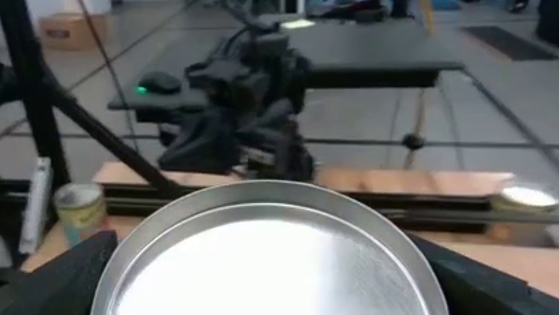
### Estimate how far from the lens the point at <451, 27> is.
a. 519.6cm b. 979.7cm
a.

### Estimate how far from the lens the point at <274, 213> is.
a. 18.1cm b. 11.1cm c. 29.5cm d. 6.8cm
b.

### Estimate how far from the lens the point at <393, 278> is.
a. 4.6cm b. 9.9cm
b.

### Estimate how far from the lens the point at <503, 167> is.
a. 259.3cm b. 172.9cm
a.

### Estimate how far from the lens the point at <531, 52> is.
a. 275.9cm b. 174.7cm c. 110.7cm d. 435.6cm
d.

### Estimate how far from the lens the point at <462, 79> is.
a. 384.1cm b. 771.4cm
a.

